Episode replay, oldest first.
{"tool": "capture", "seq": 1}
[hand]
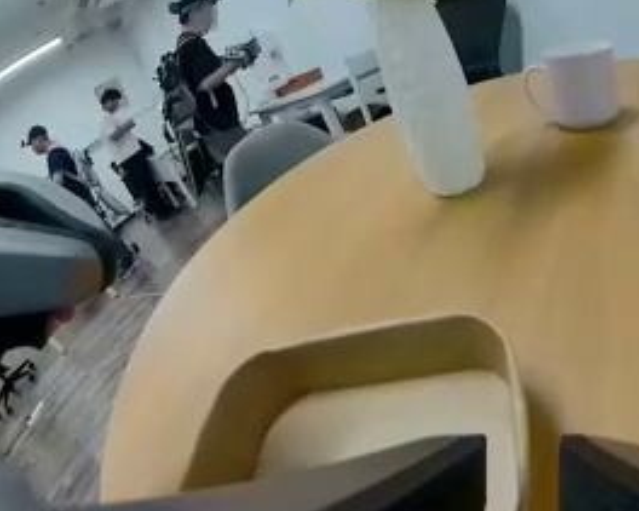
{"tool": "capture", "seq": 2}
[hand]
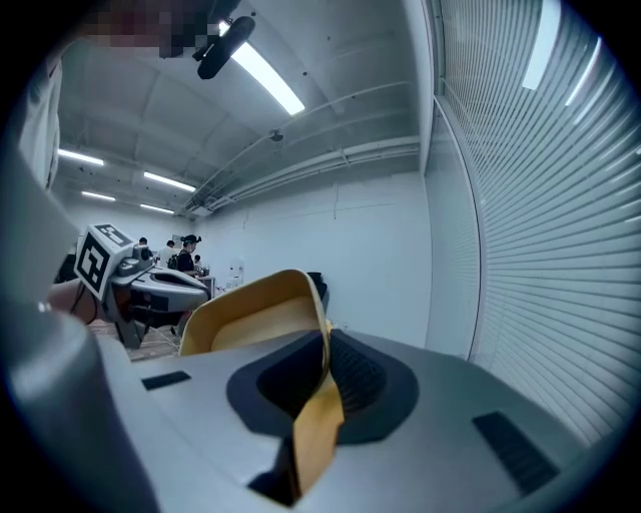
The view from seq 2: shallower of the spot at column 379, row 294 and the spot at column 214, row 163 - The spot at column 379, row 294
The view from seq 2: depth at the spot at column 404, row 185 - 1.94m
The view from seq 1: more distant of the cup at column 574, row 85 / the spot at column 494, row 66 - The spot at column 494, row 66
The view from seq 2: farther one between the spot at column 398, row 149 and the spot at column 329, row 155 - The spot at column 329, row 155
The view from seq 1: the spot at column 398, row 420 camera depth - 0.17m
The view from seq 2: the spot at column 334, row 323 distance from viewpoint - 2.28m
